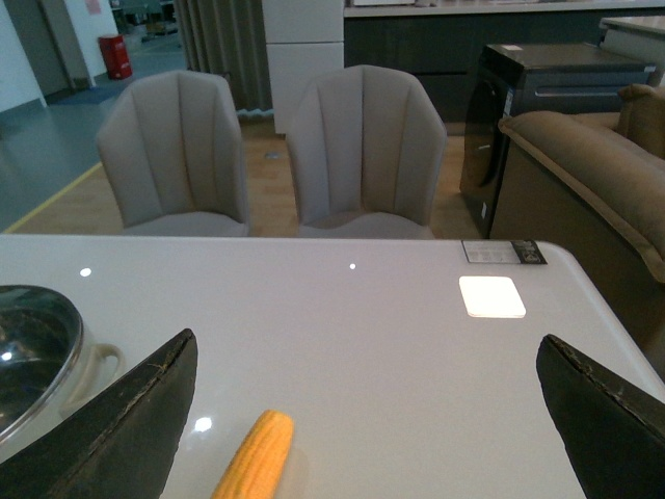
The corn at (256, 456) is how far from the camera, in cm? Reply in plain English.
The corn at (256, 456) appears at a camera distance of 36.9cm.

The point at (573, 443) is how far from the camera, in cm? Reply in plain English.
The point at (573, 443) appears at a camera distance of 8.5cm.

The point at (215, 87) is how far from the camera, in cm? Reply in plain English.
The point at (215, 87) appears at a camera distance of 119.3cm.

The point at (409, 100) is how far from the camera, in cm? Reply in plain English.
The point at (409, 100) appears at a camera distance of 115.5cm.

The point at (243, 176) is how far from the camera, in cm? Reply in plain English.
The point at (243, 176) appears at a camera distance of 132.0cm.

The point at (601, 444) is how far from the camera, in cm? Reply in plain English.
The point at (601, 444) appears at a camera distance of 7.9cm.

